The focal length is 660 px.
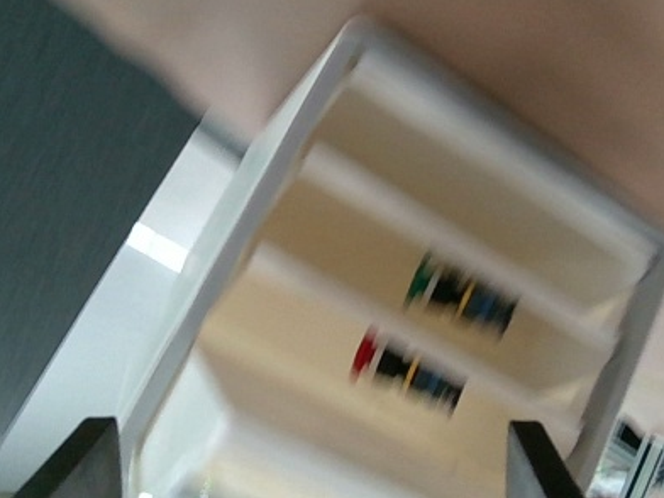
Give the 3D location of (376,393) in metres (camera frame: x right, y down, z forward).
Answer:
(0.031, 0.100, 0.461)

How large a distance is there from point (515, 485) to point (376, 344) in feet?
1.04

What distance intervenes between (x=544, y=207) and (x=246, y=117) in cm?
41.0

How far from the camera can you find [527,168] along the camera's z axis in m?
0.42

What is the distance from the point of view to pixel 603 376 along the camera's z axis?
445 mm

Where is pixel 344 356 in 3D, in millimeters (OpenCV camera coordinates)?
(9, 75, 466)

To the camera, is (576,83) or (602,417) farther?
(602,417)

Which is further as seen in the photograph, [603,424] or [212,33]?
[212,33]

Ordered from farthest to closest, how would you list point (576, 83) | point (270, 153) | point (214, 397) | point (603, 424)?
point (603, 424) → point (270, 153) → point (576, 83) → point (214, 397)

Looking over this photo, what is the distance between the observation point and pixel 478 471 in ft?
1.47

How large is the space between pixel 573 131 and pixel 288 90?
28.0 cm

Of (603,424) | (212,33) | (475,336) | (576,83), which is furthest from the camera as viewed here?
(212,33)

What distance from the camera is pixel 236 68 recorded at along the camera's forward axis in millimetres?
605

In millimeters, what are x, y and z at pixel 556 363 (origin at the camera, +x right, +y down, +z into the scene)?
(156, 79, 457)

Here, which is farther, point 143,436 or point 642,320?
point 642,320

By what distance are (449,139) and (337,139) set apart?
0.256 ft

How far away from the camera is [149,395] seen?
35.1cm

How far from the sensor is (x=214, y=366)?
1.148 ft

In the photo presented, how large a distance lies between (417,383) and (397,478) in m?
0.13

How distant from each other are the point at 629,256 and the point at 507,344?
106mm

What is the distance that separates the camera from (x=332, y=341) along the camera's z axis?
46.4 centimetres

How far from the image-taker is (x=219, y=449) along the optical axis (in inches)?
11.35

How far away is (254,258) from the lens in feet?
1.23
